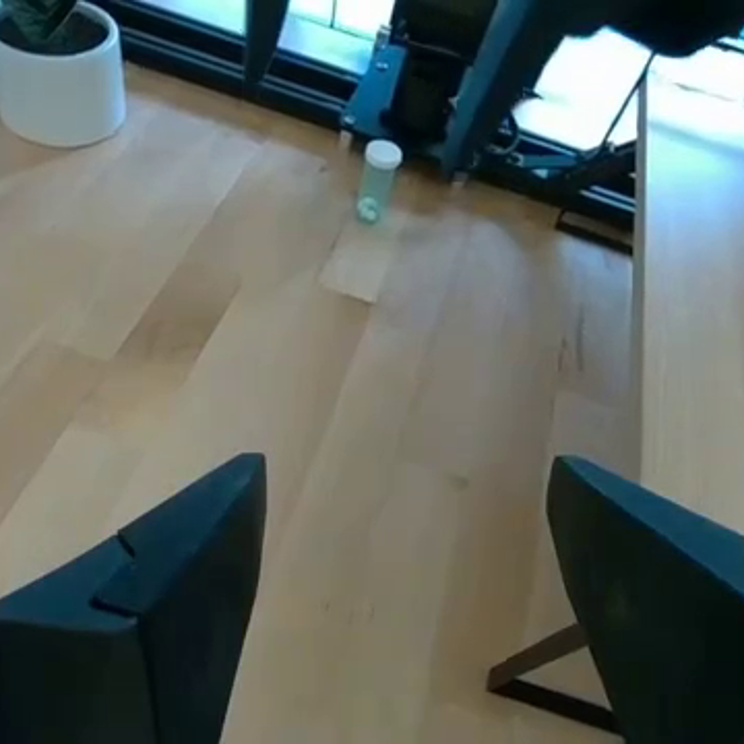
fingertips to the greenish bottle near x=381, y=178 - 17.3 inches
